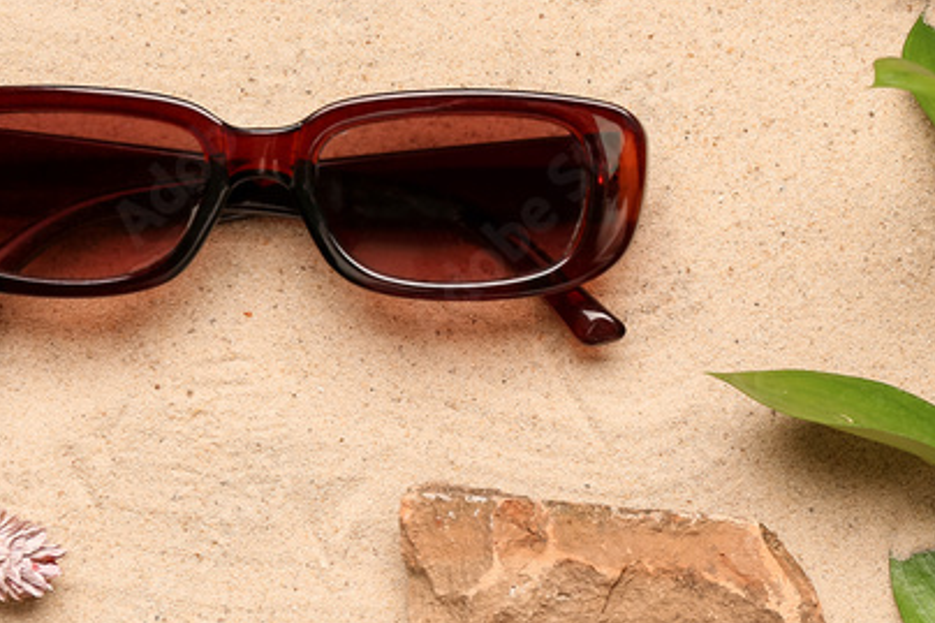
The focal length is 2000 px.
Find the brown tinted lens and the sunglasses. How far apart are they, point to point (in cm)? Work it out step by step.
Brown tinted lens: pixel (454, 195), depth ≈ 38.3 cm
Sunglasses: pixel (204, 170), depth ≈ 38.2 cm
Difference in the image plane ≈ 4.8 cm
Depth difference = 38.3 - 38.2 = 0.1 cm
Straight-line distance = √(difference in the image plane² + depth difference²) = √(4.8² + 0.1²) = 4.8 cm
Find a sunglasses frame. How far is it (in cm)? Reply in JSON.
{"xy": [264, 184], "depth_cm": 38.2}
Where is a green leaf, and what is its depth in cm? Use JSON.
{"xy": [899, 431], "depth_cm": 36.7}
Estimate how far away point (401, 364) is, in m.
0.39
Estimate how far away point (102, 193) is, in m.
0.38
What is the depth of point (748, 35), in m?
0.40
